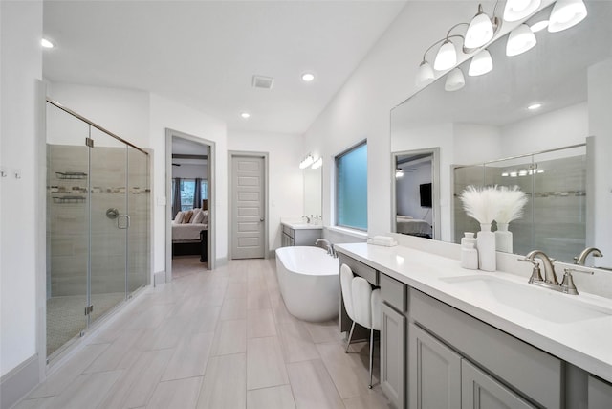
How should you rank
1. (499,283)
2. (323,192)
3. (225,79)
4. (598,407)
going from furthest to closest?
(323,192) > (225,79) > (499,283) > (598,407)

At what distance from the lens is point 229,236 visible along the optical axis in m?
5.16

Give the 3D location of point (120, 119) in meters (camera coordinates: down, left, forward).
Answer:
(-1.20, 2.60, 3.36)

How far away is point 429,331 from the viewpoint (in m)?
1.03

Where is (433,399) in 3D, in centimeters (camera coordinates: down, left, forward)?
(81, -53, 100)

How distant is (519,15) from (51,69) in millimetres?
4519

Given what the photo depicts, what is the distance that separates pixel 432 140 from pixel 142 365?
268 cm

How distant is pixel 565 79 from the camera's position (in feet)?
3.37

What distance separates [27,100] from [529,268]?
298 centimetres

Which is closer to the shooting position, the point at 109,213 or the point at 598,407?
the point at 598,407

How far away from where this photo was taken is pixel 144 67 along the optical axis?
286 cm

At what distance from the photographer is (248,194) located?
5316 millimetres

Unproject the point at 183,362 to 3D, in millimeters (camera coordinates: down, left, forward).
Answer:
(1169, 911, 1773)

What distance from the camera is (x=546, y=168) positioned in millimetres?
1094

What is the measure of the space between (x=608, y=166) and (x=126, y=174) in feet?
13.1

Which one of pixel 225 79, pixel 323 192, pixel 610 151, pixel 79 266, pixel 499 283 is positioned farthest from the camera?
pixel 323 192

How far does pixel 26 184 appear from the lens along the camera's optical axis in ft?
4.88

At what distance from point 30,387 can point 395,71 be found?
11.3 feet

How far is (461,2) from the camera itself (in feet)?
4.84

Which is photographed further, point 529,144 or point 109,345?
point 109,345

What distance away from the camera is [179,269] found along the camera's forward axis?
4.42m

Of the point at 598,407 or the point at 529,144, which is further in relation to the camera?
the point at 529,144

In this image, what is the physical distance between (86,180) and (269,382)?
2.54 m
